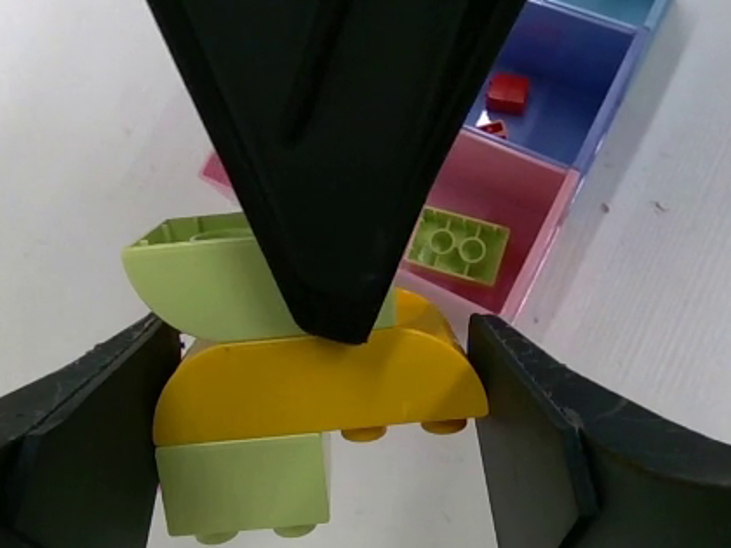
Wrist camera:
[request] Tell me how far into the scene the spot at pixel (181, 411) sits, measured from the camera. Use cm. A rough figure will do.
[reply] Close to 13cm.
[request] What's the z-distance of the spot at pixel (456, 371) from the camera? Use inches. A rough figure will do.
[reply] 5in from the camera.
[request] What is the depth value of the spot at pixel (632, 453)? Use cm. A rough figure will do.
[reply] Close to 7cm.
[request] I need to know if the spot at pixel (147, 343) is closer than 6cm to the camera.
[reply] No.
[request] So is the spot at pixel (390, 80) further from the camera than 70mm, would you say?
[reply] Yes.
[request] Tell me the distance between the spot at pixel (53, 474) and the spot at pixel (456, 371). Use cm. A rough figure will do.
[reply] 7cm or so.
